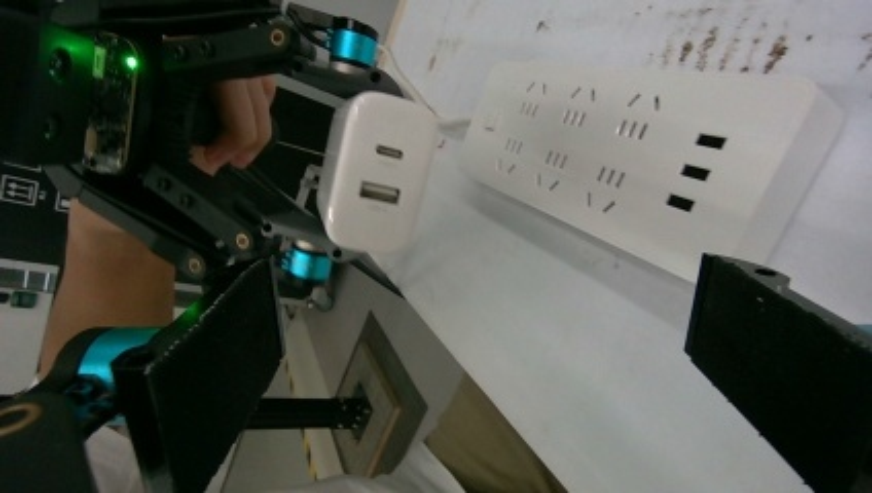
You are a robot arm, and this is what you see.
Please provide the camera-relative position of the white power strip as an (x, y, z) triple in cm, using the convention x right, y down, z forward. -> (10.5, -3.9, 20.2)
